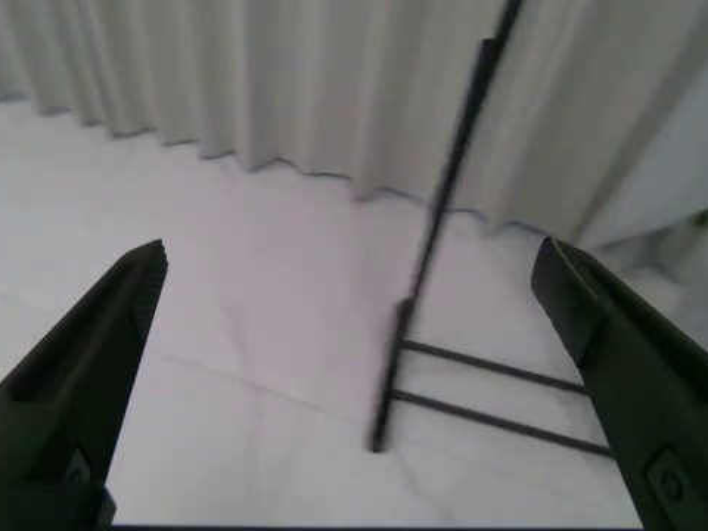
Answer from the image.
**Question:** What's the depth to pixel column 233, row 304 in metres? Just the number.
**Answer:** 1.23

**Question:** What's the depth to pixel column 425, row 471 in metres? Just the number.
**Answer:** 1.01

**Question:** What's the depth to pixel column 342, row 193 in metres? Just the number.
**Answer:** 1.63

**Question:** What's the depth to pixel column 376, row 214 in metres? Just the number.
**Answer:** 1.57

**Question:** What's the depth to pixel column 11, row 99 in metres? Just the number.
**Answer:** 1.77

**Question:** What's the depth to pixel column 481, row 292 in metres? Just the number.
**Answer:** 1.38

